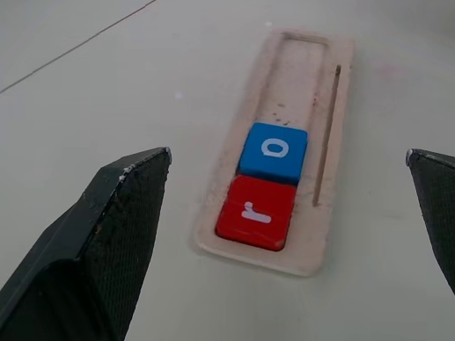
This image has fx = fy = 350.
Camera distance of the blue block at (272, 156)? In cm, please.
17cm
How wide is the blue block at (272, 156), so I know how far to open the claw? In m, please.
0.03m
